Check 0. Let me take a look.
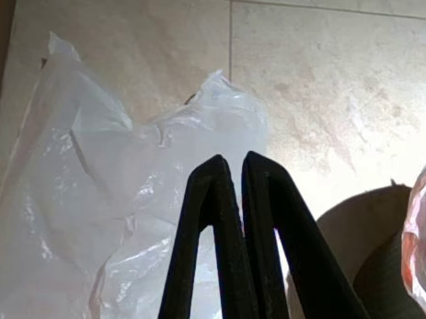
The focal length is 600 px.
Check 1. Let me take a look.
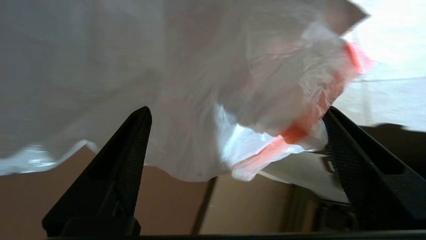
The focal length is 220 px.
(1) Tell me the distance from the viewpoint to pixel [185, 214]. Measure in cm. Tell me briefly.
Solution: 46.6 centimetres.
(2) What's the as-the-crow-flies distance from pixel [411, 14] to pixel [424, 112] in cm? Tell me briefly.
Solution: roughly 15.1 centimetres
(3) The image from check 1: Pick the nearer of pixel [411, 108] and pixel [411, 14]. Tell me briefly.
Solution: Pixel [411, 14] sits closer.
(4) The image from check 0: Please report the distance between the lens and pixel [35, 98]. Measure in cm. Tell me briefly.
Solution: Estimated at 62.6 centimetres.
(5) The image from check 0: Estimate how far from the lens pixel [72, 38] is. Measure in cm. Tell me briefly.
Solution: It's about 80.4 centimetres away.
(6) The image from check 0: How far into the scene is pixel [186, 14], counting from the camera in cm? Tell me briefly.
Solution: Its depth is about 85.6 centimetres.
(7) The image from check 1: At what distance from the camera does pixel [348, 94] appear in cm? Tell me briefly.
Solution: Maybe 30.9 centimetres.
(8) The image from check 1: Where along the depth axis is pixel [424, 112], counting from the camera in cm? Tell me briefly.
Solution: About 27.1 centimetres from the camera.
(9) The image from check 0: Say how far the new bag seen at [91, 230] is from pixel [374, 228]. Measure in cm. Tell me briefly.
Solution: ~39.5 centimetres
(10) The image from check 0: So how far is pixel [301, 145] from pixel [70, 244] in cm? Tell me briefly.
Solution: That's roughly 37.3 centimetres.
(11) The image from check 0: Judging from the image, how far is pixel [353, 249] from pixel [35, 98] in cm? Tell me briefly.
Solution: About 42.1 centimetres, straight-line.
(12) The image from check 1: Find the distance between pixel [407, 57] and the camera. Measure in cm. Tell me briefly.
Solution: That's 22.5 centimetres.
